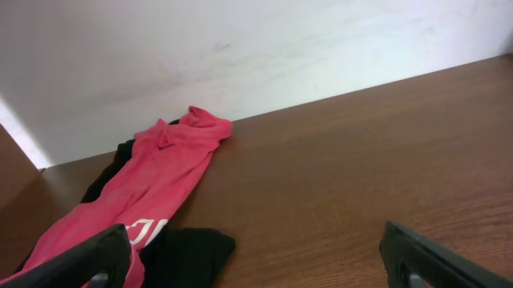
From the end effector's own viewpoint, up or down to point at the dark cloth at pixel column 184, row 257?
Down, in its own frame.
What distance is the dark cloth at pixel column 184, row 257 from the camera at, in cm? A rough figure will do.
The camera is 29 cm from the dark cloth at pixel column 184, row 257.
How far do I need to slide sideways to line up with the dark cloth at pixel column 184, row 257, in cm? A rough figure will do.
8 cm left, roughly.
